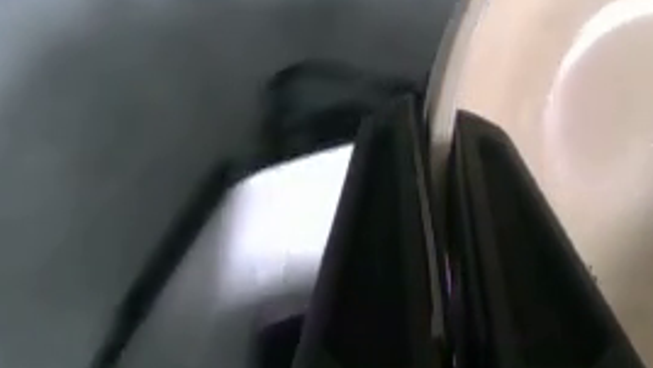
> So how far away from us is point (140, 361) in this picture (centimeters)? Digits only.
49.9
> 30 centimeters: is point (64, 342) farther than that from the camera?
Yes.
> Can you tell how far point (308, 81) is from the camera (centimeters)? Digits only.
52.4
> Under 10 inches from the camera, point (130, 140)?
No.
